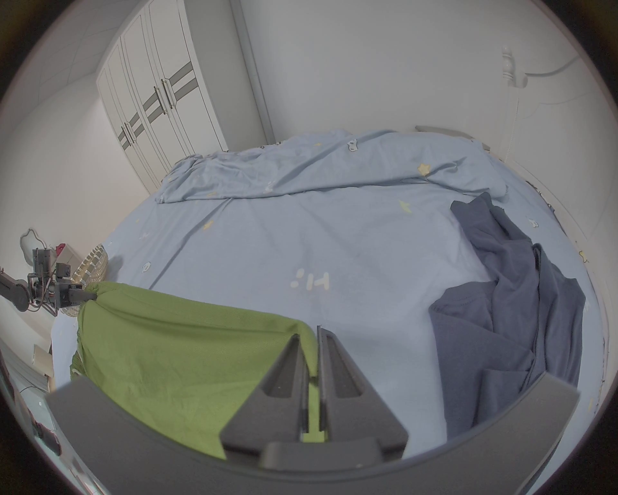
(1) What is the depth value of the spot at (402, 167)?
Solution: 0.339m
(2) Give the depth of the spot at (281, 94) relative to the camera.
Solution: 0.990m
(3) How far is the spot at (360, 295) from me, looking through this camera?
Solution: 0.190m
